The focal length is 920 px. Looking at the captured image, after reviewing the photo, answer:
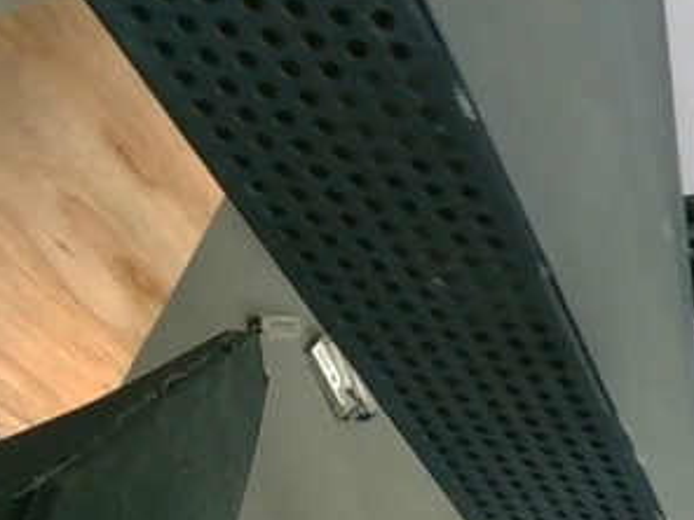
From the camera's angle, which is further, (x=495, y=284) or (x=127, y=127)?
(x=127, y=127)

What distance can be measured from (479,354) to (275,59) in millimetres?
63

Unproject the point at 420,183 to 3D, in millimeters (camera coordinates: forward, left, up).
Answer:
(133, -11, 11)

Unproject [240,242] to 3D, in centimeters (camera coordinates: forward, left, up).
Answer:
(60.5, 6.5, 1.2)

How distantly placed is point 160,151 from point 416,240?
1.391ft

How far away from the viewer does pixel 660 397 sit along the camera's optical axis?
20.7 centimetres

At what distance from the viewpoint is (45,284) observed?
0.46 m

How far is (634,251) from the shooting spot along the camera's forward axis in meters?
0.21

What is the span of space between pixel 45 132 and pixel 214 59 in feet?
1.23

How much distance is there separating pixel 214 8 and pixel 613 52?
0.521 ft

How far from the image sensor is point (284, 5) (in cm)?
11.8

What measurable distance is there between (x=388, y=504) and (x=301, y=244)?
0.57 metres

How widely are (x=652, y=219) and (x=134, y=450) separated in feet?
0.60

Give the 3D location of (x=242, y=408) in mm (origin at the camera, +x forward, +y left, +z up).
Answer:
(147, 15, -23)

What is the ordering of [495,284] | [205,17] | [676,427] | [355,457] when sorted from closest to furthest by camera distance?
1. [205,17]
2. [495,284]
3. [676,427]
4. [355,457]

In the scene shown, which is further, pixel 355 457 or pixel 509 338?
pixel 355 457

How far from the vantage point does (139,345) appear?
501 mm

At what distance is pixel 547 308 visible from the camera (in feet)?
0.48

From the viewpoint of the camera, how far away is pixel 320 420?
0.64 m

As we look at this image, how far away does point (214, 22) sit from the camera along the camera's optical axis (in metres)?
0.12

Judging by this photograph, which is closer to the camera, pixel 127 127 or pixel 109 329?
pixel 109 329

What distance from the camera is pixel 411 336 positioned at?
0.517 ft

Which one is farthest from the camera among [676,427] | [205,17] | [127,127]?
[127,127]
